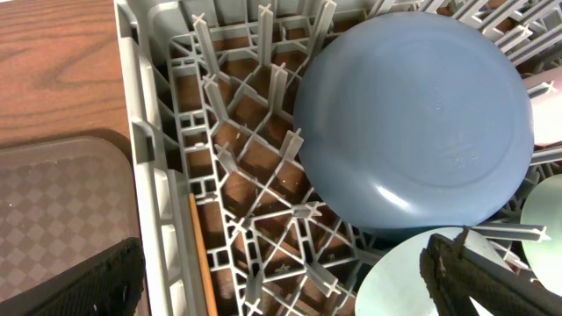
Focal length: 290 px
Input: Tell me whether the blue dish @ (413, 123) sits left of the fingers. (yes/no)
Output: No
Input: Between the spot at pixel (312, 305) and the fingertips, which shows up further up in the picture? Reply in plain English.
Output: In the picture, the fingertips appear further up.
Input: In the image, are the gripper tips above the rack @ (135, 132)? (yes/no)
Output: No.
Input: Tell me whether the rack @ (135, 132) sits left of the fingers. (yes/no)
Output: Yes
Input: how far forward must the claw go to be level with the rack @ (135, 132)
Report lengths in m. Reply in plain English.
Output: In the gripper's forward direction, the gap from the tips to the rack @ (135, 132) measures 0.109 m.
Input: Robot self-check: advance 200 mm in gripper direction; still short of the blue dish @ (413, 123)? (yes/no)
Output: No
